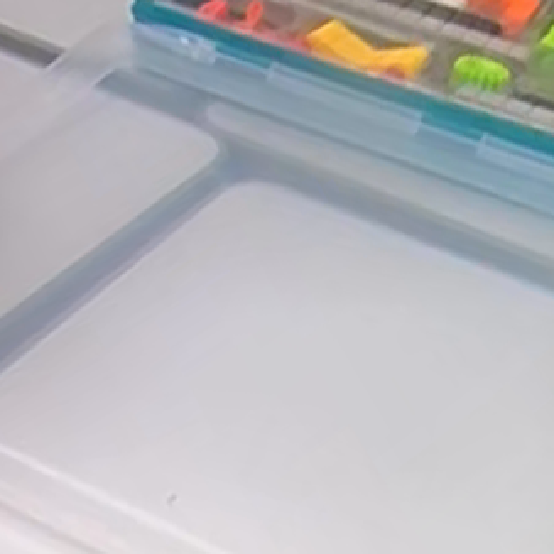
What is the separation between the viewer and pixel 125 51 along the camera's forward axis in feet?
1.94

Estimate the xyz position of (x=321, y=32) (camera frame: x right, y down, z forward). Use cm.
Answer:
(2.2, -12.0, 60.5)

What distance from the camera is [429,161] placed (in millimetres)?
551

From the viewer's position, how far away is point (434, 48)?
0.61 meters

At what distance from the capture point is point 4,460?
0.40m

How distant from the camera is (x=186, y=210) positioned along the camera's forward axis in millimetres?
541

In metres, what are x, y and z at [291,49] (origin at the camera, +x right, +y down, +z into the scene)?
(0.007, -0.108, 0.587)

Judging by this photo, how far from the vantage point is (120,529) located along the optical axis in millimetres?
381

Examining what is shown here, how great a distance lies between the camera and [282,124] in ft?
1.87

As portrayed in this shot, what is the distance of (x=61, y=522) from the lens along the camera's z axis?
1.248ft

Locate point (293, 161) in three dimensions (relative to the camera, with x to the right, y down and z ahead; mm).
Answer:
(8, -53, 565)

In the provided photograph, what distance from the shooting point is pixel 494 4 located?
2.155 ft
